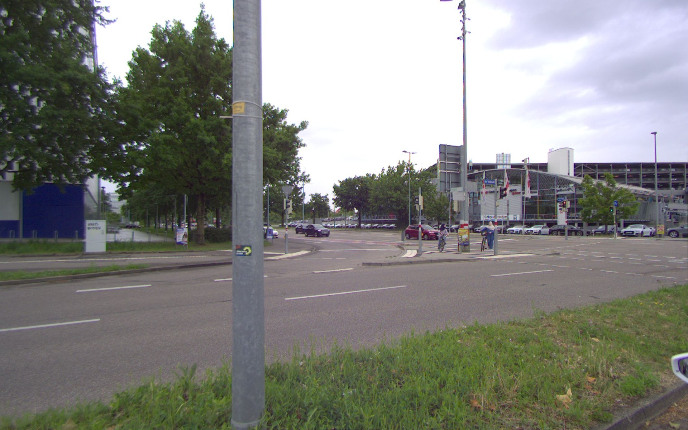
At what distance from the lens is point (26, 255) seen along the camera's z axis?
14174 millimetres

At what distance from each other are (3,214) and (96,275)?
822 inches

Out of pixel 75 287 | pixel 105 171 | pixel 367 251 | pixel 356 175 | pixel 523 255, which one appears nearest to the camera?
pixel 75 287

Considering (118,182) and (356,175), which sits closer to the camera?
(118,182)

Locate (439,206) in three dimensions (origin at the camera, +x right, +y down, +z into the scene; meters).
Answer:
(15.42, -1.71, 58.53)

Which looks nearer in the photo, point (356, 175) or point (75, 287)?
point (75, 287)

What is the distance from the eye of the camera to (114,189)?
21908mm

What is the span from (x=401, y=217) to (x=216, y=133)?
158 ft

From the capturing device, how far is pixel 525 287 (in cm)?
788

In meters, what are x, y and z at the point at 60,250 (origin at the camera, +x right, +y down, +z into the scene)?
(-12.67, 1.39, 15.64)

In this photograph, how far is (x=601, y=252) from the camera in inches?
695

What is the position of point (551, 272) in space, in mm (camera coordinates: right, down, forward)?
(5925, 1515, 10207)

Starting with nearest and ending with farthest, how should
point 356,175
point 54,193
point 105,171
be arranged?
1. point 105,171
2. point 54,193
3. point 356,175

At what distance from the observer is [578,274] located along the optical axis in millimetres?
9802

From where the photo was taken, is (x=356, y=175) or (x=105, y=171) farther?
(x=356, y=175)

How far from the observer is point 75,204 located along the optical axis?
3155 cm

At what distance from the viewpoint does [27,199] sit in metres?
29.7

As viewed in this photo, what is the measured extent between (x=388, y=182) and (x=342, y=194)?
11912 mm

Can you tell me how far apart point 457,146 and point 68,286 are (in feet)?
66.6

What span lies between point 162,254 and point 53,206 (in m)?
22.8

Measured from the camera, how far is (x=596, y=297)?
6.80 metres

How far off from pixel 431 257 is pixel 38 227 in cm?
3387

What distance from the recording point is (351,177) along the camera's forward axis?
231 feet
